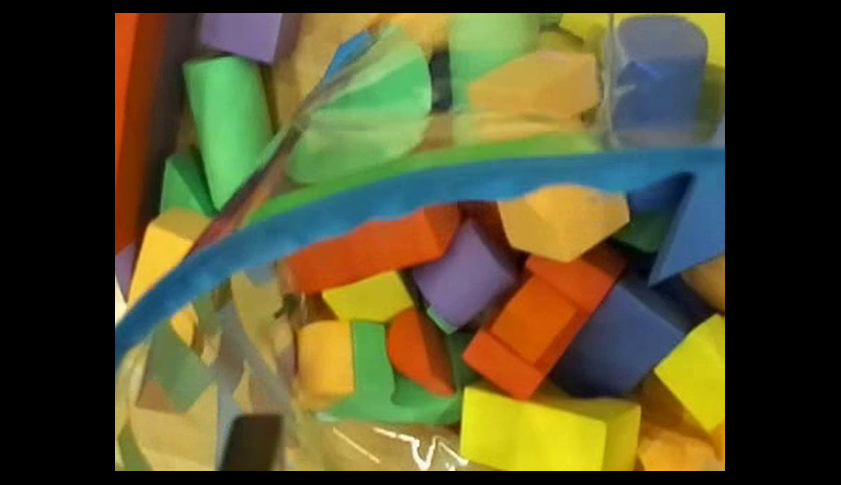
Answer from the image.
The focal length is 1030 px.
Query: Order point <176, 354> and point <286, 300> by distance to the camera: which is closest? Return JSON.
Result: {"estimate": "point <176, 354>"}
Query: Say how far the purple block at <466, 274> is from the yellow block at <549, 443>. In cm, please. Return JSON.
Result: {"estimate_cm": 8.8}
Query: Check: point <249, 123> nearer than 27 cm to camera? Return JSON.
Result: {"estimate": false}
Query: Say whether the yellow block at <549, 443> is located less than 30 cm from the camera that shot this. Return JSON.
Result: {"estimate": false}
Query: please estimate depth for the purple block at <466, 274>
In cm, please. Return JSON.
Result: {"estimate_cm": 46.7}
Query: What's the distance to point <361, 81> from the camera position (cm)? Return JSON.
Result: {"estimate_cm": 44.1}
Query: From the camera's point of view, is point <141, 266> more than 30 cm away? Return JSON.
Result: {"estimate": true}
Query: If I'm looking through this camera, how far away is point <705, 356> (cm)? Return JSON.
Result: {"estimate_cm": 44.2}
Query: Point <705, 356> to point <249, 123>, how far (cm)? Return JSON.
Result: {"estimate_cm": 24.0}
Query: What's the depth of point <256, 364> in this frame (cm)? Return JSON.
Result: {"estimate_cm": 46.5}
